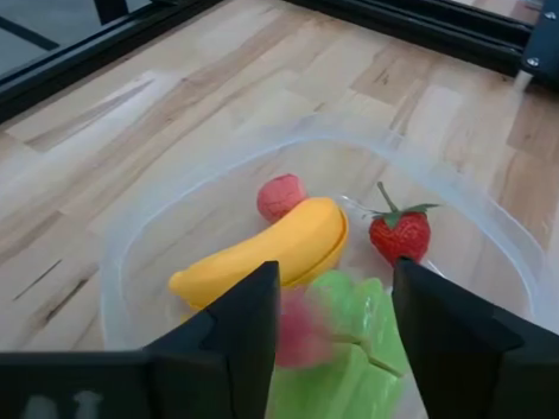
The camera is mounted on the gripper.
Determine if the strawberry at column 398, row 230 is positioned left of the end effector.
no
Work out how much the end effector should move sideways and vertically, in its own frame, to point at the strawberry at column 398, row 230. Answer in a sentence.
Aligning the claw with the strawberry at column 398, row 230 in the gripper frame takes 4.1 centimeters right and 2.2 centimeters down.
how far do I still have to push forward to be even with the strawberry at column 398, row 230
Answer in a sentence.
In the gripper's forward direction, the gap from the tips to the strawberry at column 398, row 230 measures 8.4 centimeters.
